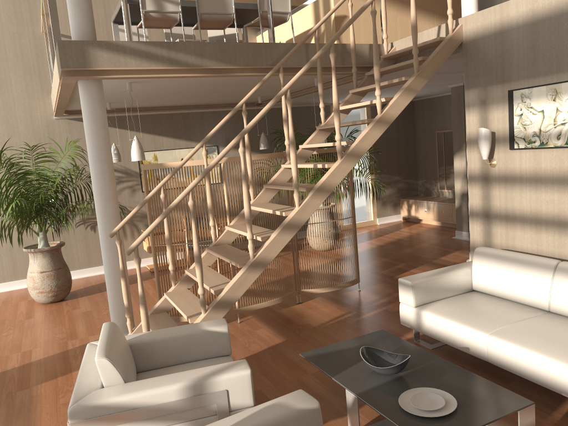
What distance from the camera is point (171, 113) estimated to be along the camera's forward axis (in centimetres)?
784

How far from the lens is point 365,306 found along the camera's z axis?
5.06m

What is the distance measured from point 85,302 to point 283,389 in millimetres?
3606

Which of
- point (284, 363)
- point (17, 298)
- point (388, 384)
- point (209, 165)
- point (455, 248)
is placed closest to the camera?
point (388, 384)

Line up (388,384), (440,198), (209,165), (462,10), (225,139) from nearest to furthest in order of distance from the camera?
(388,384)
(209,165)
(462,10)
(225,139)
(440,198)

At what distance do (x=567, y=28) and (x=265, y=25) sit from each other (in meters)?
3.39

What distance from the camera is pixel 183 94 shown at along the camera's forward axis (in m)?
6.42

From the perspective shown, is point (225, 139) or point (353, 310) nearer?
point (353, 310)

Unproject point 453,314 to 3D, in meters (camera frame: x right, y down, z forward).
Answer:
(1.23, 0.74, 3.56)

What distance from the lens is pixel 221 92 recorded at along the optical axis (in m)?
6.54

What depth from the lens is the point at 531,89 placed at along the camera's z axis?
152 inches

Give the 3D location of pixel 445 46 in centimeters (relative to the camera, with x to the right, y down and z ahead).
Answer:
(143, -147, 435)

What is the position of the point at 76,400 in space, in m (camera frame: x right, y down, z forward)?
(-1.00, 0.90, 2.37)

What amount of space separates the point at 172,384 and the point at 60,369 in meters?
2.21

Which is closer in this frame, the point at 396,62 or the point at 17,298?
the point at 396,62

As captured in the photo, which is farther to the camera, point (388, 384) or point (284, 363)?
point (284, 363)

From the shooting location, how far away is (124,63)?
13.8 ft

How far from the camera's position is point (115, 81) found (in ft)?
16.0

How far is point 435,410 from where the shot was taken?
8.24ft

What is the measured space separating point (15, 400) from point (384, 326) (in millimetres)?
3045

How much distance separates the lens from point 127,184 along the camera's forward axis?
764 cm

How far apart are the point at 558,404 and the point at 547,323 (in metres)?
0.51

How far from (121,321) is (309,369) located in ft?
6.05
